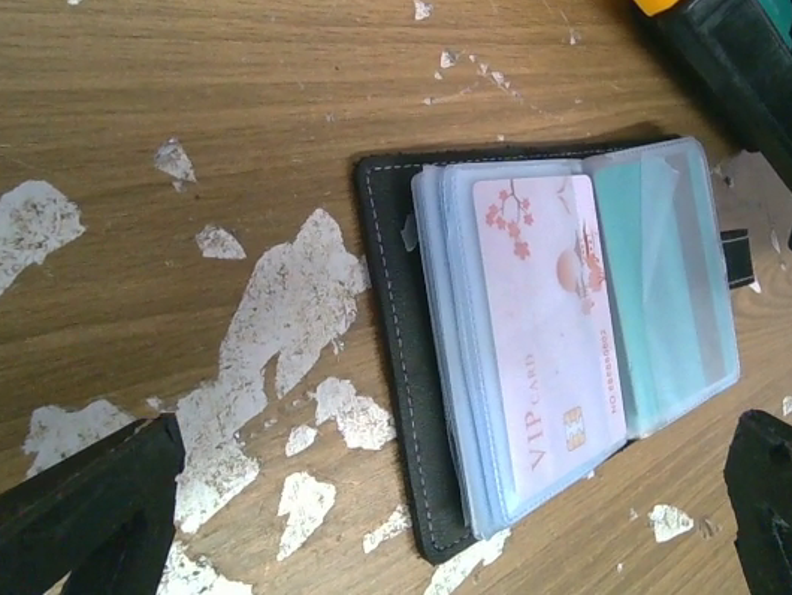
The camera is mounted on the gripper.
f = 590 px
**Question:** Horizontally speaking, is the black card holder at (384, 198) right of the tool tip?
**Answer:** no

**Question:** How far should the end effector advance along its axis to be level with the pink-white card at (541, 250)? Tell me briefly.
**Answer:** Approx. 8.1cm.

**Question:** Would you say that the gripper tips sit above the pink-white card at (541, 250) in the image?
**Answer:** No.

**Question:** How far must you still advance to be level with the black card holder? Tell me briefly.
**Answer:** Roughly 6.6cm.

